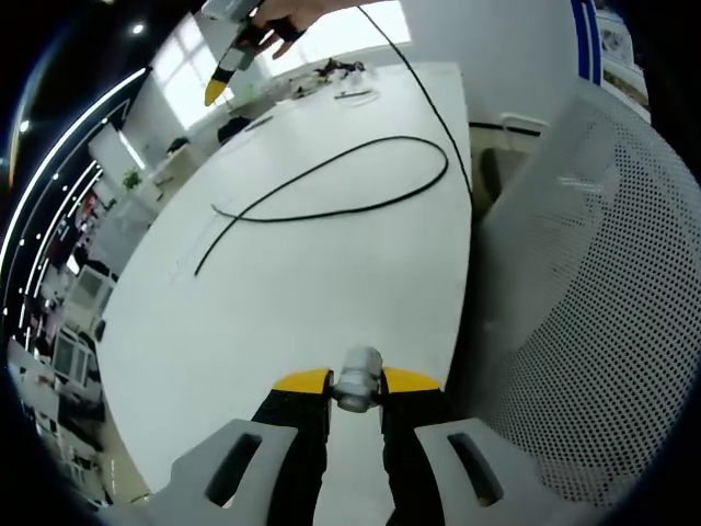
- the spot at (297, 124) distance to camera: 75.1 cm
- distance to the spot at (298, 121) minus distance to the spot at (368, 115): 17.5 cm
- the spot at (253, 311) depth from viewpoint: 30.3 cm
- camera distance difference the spot at (225, 106) vs the spot at (523, 111): 103.8 cm
